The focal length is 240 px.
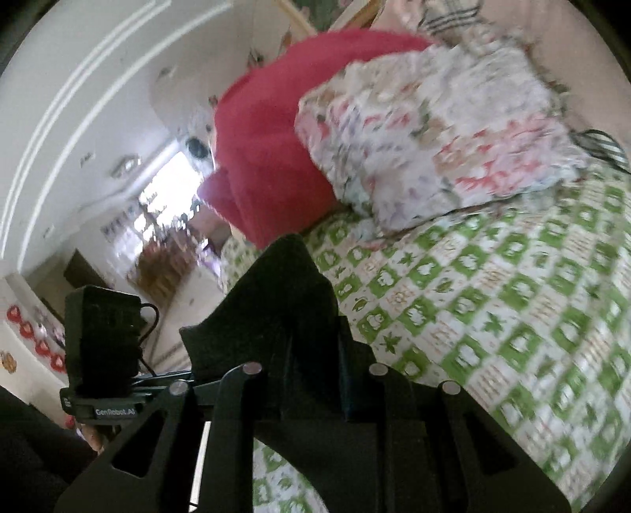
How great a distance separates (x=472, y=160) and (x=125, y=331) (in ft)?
1.421

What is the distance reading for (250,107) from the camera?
39.2 cm

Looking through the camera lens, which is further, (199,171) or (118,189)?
(118,189)

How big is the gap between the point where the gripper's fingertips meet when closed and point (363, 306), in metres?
0.207

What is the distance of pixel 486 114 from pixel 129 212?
5669 millimetres

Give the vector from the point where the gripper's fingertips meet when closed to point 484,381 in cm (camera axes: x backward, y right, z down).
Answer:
(-3.6, 16.1, 7.8)

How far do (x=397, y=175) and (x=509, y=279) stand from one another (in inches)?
8.12

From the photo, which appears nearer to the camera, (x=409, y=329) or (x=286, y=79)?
(x=409, y=329)

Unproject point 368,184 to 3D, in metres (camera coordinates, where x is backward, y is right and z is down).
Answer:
(-0.360, 0.086, -0.117)

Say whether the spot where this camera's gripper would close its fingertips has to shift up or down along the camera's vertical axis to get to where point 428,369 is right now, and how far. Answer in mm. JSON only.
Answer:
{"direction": "down", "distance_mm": 77}

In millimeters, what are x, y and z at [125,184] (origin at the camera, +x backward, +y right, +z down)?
(-3689, -3811, -1529)

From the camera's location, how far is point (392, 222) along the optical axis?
36.0 centimetres

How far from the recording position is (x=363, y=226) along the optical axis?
0.419m

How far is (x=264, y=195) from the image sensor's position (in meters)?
0.378

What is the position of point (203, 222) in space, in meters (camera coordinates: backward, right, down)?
(-2.442, -1.187, -0.405)

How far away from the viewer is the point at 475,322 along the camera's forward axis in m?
0.209

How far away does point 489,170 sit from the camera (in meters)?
0.240

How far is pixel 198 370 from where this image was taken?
14.5cm

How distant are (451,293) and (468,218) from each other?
0.122 m

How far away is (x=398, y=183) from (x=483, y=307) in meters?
0.203

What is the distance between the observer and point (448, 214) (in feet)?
1.013

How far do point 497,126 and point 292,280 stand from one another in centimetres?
32.8

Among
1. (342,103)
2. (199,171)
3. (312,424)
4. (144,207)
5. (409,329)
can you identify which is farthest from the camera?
(144,207)

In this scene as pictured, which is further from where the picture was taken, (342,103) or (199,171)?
(199,171)

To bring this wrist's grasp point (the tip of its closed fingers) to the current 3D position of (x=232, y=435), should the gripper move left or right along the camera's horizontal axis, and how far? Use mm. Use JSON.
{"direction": "left", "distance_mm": 23}

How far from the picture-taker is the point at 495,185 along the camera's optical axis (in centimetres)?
24.3

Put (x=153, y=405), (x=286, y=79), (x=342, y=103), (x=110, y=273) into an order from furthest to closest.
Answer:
(x=110, y=273) > (x=286, y=79) > (x=342, y=103) > (x=153, y=405)
